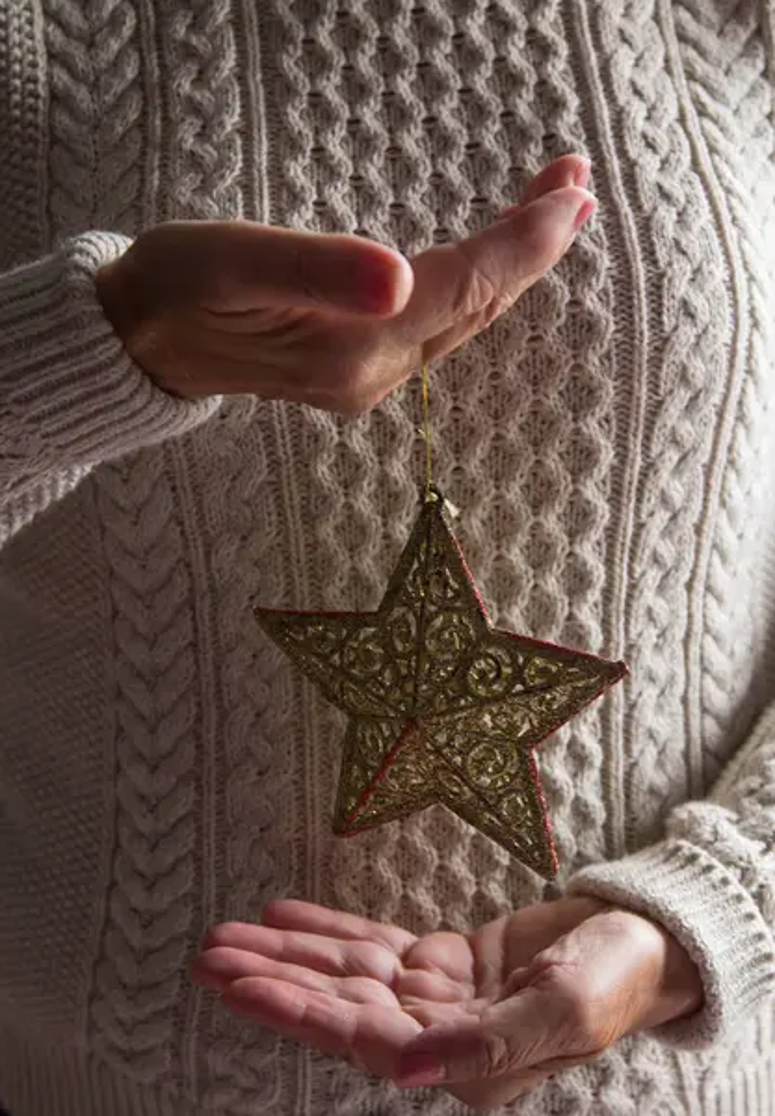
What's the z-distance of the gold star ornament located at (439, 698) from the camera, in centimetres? 60.1 centimetres
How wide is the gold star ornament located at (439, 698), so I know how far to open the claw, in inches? 4.1 inches
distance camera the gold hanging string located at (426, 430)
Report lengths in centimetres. 59.8 centimetres
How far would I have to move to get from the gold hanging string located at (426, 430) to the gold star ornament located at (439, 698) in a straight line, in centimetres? 8.7 centimetres
